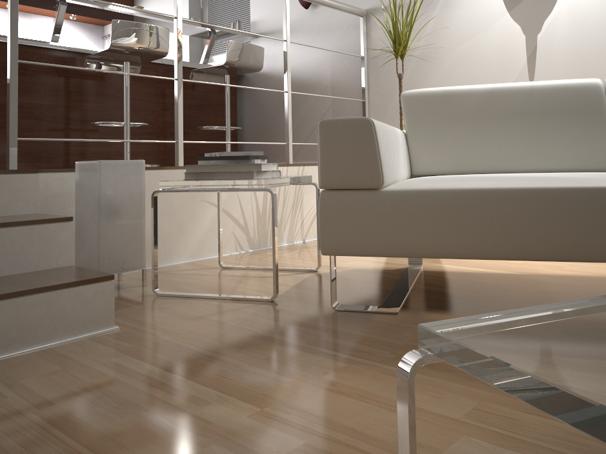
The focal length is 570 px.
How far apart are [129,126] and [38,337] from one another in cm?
212

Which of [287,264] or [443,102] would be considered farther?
[287,264]

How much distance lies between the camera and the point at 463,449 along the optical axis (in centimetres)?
94

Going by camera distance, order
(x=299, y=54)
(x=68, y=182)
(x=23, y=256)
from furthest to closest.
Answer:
(x=299, y=54) > (x=68, y=182) > (x=23, y=256)

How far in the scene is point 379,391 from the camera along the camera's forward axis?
117 cm

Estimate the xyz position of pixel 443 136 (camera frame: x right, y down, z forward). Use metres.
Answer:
(0.53, -0.34, 2.08)

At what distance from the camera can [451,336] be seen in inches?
26.2

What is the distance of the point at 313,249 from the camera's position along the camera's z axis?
3034 mm

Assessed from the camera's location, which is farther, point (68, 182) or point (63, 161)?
point (63, 161)

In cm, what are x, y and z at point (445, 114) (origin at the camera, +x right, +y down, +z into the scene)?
(54, -42, 209)

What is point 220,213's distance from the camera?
2.53 metres

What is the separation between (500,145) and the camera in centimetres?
202

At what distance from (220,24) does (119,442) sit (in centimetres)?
450

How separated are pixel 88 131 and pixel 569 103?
288 cm

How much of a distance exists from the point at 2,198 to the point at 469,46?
2576mm

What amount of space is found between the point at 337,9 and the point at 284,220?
4.66ft

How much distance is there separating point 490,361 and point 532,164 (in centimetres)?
156

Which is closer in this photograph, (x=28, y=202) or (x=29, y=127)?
(x=28, y=202)

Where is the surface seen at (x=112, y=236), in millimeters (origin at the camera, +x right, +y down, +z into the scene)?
(-690, 31, 2090)

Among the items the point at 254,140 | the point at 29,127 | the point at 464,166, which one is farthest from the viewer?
the point at 254,140

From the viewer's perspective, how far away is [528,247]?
146 cm

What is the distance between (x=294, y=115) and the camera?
13.9ft

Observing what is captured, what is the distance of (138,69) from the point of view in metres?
3.60
